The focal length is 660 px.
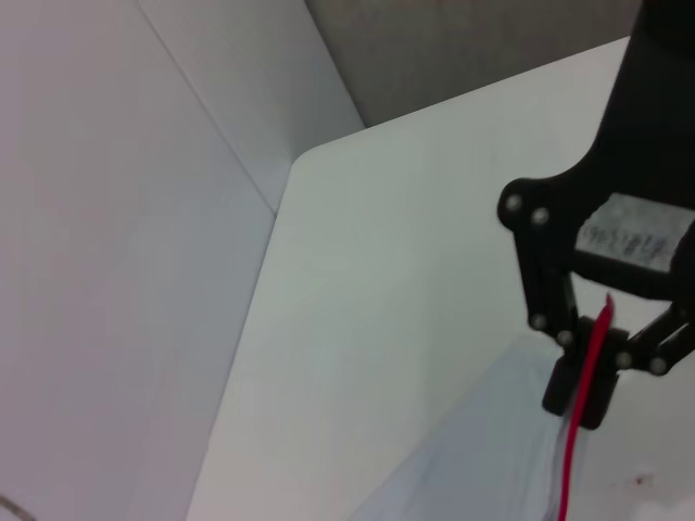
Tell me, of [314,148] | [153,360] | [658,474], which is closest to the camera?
[658,474]

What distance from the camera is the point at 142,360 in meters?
0.46

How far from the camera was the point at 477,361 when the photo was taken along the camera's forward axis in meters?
0.45

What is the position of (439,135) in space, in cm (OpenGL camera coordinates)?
(10.1, 13.1, -67.4)

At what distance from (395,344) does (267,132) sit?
1.033 feet

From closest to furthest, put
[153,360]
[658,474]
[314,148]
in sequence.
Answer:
1. [658,474]
2. [153,360]
3. [314,148]

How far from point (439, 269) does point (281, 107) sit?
1.050 feet

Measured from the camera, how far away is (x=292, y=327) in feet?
1.86

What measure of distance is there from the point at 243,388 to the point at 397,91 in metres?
0.58

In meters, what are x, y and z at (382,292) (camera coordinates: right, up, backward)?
(0.035, -0.024, -0.544)

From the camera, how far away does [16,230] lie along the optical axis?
380 mm

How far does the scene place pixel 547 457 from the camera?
1.249 ft

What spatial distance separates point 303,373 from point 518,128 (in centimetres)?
30.6

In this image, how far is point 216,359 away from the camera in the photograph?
0.55 metres

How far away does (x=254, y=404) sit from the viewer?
522mm

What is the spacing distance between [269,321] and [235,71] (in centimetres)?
25.7

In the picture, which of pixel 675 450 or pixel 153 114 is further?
pixel 153 114

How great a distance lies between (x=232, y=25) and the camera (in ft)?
2.20

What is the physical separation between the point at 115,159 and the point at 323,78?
0.48 metres

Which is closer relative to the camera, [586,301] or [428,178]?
[586,301]

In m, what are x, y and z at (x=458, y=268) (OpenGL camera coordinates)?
(0.094, -0.004, -0.523)

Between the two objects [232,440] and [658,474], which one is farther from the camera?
[232,440]

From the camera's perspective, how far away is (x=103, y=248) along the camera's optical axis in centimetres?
44.3
